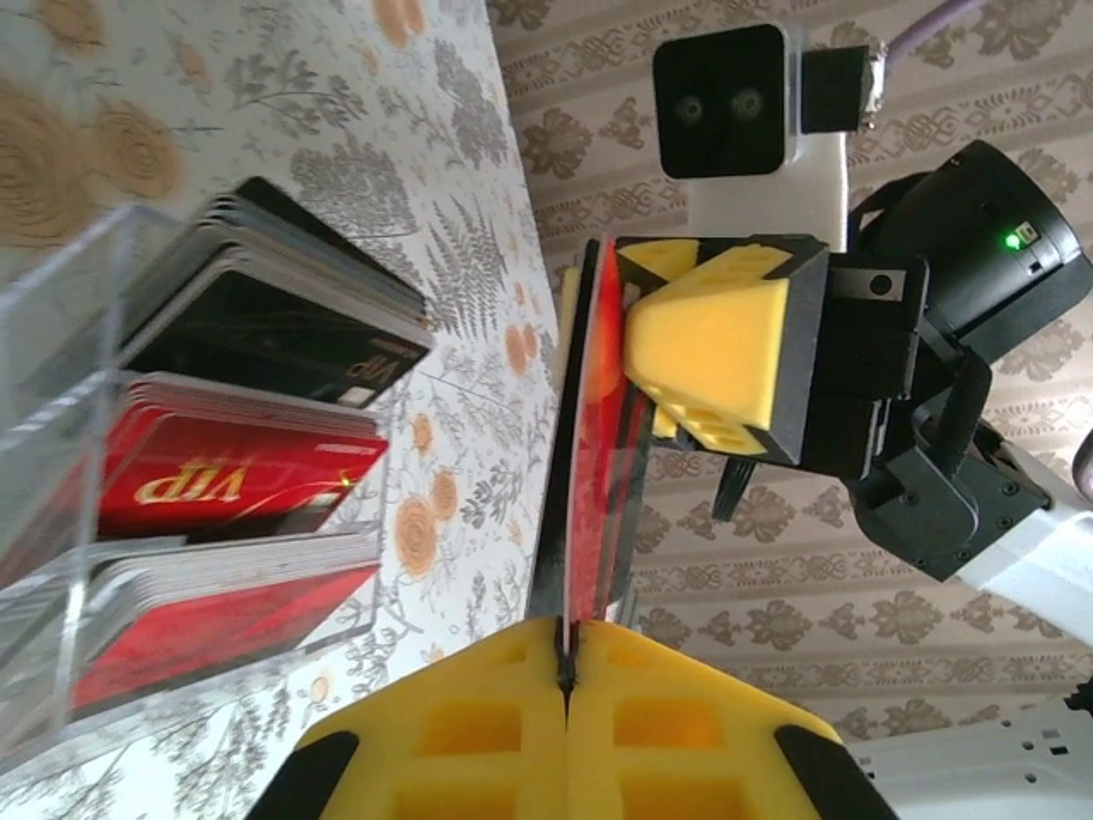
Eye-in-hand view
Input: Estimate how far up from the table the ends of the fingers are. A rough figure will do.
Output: Approx. 143 mm.
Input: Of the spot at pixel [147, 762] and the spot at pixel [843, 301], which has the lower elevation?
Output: The spot at pixel [147, 762].
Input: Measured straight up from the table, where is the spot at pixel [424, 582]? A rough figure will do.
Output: Approx. 0 mm.
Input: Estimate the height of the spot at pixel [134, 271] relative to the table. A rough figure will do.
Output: Approx. 62 mm.
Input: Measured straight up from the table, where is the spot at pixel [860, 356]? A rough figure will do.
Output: Approx. 203 mm.
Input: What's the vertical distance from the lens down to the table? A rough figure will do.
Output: Approx. 174 mm.
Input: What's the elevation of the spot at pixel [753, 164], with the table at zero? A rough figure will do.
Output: Approx. 183 mm.
